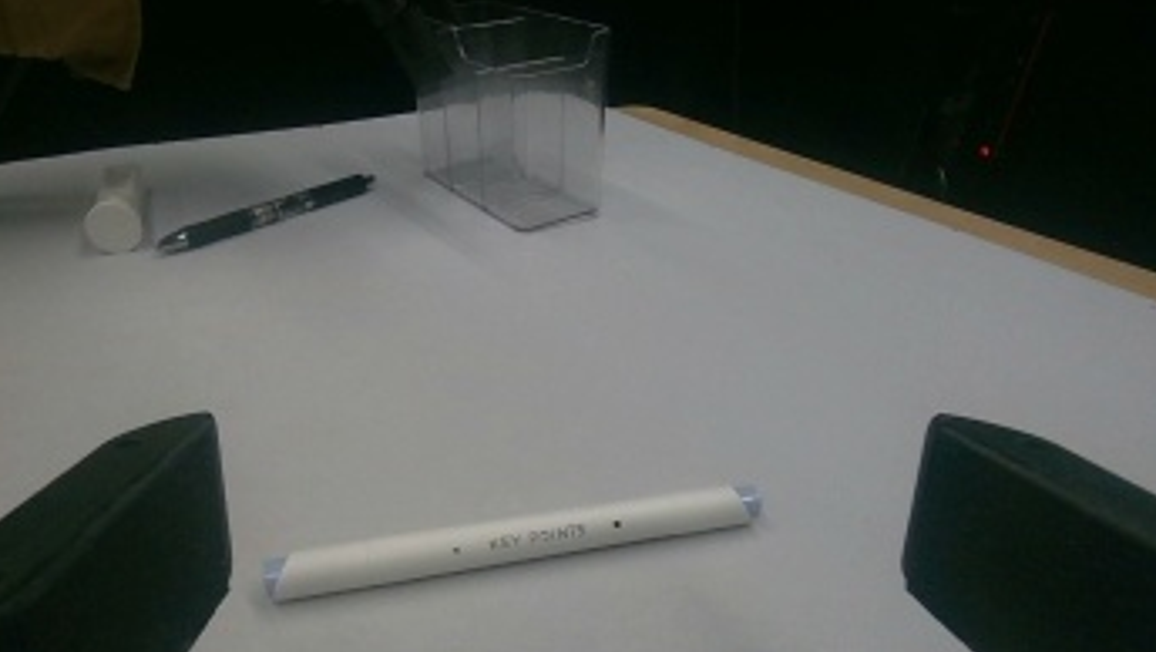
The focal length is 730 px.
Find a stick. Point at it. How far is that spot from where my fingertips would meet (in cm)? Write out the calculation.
Where the fingertips would meet: at (545, 435), depth ≈ 11.2 cm
Stick: at (509, 539), depth ≈ 20.7 cm
Forward = object depth − fingertip depth = 20.7 − 11.2 = 9.5 cm
Right of the fingertips ≈ -0.3 cm
Down from the fingertips ≈ 3.5 cm
Total distance = √(forward² + right² + down²) = √(9.5² + (-0.3)² + 3.5²) = 10.1 cm
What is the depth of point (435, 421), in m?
0.267
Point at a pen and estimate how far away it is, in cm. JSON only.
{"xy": [267, 210], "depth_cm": 41.8}
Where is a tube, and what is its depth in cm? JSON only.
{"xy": [119, 210], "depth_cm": 38.1}
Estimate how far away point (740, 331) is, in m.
0.328
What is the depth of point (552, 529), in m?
0.210
